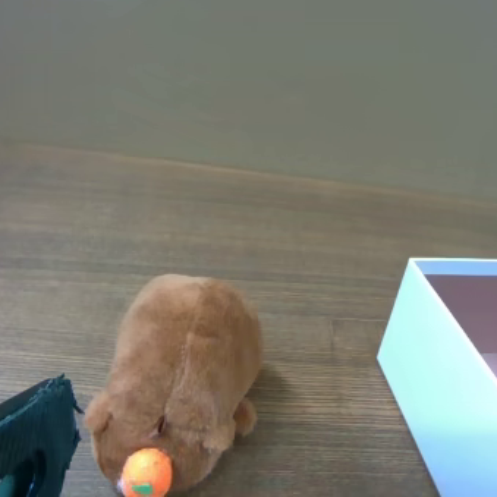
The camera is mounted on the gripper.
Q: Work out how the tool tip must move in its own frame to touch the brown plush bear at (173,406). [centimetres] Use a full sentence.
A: The move that takes the tool tip to the brown plush bear at (173,406), in its own frame, is 6.1 centimetres to the left, 9.6 centimetres down and 9.1 centimetres forward.
